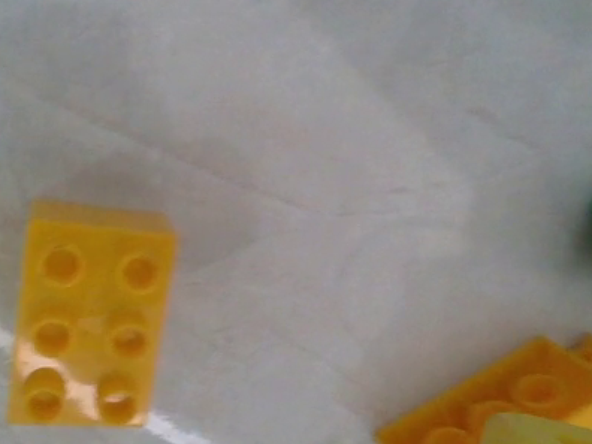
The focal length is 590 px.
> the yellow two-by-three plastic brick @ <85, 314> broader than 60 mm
nope
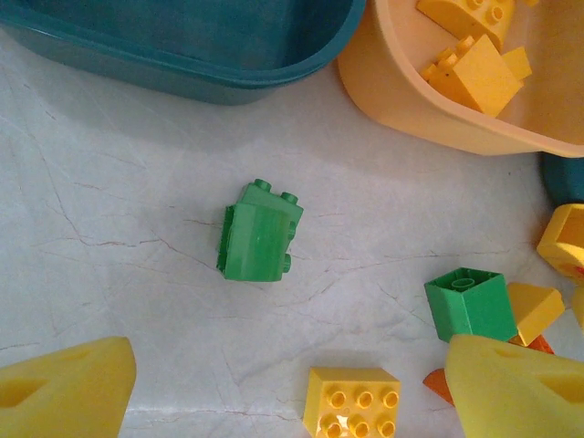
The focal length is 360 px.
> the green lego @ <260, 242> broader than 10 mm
yep
